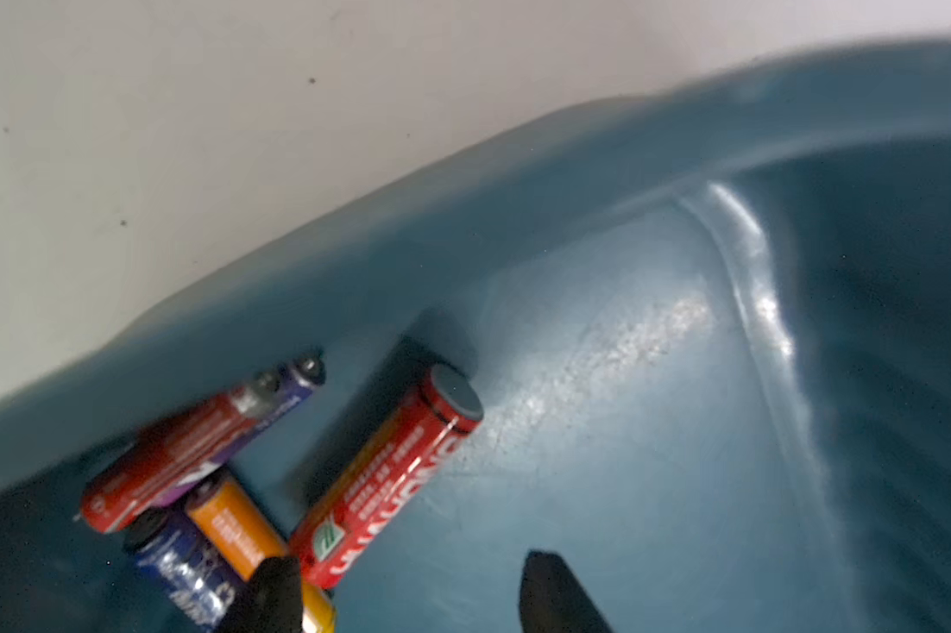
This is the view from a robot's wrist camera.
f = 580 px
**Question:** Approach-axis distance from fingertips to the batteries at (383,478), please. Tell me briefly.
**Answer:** Approx. 0.019 meters.

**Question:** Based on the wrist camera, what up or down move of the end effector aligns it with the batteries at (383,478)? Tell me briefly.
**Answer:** Should be 0.002 meters up.

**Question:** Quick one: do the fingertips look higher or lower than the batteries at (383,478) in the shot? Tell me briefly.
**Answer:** In the shot, the fingertips appear lower than the batteries at (383,478).

